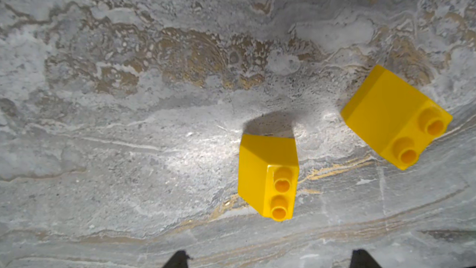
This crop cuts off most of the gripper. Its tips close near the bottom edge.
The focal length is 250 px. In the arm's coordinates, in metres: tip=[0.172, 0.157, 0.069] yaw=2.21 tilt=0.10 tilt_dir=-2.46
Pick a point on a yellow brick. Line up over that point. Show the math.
Yellow brick: pixel (266, 172)
Going straight down, the gripper lands at: (274, 204)
Offset right in the picture ≈ -0.005 m
Offset up in the picture ≈ 0.016 m
Picture right, in the arm's axes = (cos(yaw), sin(yaw)) = (cos(2.21), sin(2.21)) = (-0.597, 0.803)
Picture up, in the arm's axes = (-sin(yaw), cos(yaw)) = (-0.803, -0.597)
Move = offset right × picture right + offset up × picture up = -0.005 × (-0.597, 0.803) + 0.016 × (-0.803, -0.597) = (-0.010, -0.014) m
New position = tip + move = (0.172, 0.157) + (-0.010, -0.014) = (0.162, 0.143) m
Length of the move = √((-0.010)² + (-0.014)²) = 0.017 m
Already lined up (within 0.02 m)? 0.017 < 0.02, so yes
